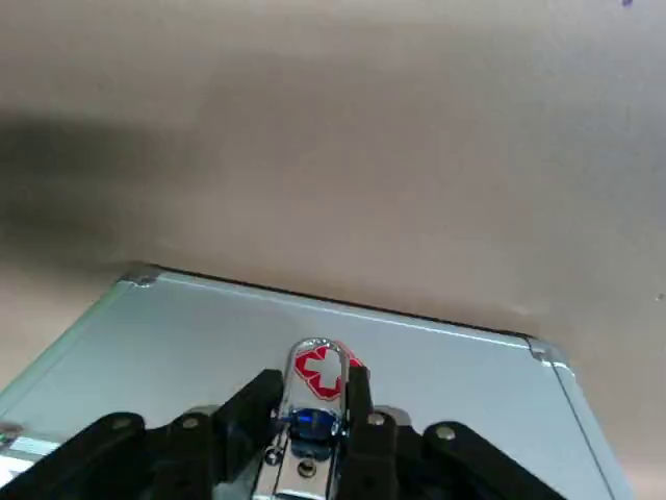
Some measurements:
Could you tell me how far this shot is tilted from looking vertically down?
30 deg
